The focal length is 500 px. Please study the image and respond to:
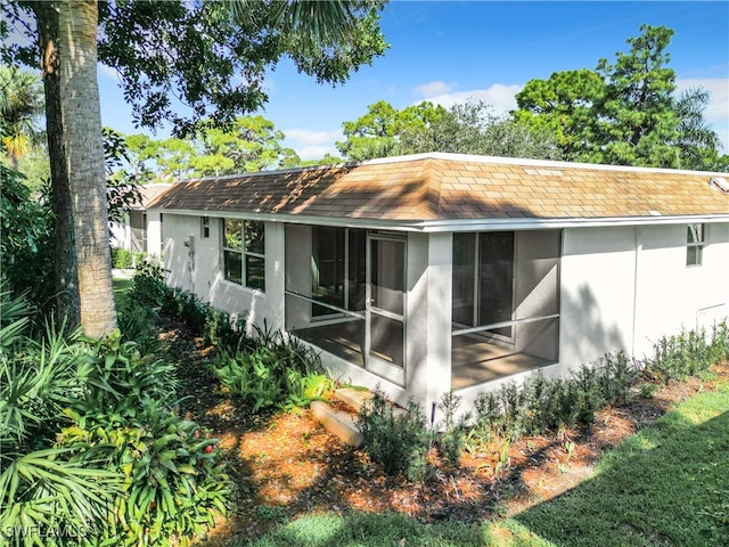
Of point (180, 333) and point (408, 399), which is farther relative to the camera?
point (180, 333)

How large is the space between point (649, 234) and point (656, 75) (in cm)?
2380

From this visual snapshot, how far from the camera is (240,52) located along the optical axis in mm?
10023

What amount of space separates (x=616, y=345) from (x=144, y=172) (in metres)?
49.9

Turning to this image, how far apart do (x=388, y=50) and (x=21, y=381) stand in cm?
876

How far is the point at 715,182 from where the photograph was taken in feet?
39.8

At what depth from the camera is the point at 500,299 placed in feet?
30.1

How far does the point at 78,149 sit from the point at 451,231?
14.6 ft

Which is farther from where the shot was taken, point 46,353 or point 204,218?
point 204,218

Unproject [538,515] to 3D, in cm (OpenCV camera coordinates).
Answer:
(174, 243, 502)

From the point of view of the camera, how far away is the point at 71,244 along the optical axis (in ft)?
23.5

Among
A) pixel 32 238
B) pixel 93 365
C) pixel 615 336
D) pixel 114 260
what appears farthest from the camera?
pixel 114 260

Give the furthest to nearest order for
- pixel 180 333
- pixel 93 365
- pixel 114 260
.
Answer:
pixel 114 260, pixel 180 333, pixel 93 365

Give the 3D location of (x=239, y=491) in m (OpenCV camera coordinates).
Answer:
(-1.37, 2.39, 5.48)

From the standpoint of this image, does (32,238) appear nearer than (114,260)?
Yes

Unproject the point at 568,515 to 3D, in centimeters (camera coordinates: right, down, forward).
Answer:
(204, 242, 500)

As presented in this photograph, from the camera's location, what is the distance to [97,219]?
571 cm

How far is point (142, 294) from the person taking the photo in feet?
44.0

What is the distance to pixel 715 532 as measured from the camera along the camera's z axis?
374cm

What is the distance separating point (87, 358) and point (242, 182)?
323 inches

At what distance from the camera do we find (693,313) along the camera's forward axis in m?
10.9

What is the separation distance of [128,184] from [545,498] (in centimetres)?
797

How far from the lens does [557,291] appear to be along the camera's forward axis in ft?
26.8
